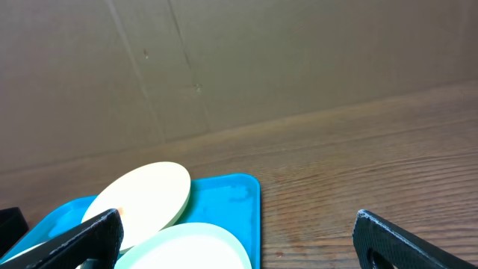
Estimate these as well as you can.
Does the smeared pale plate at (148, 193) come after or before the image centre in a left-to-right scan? before
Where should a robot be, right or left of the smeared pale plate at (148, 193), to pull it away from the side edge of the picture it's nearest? right
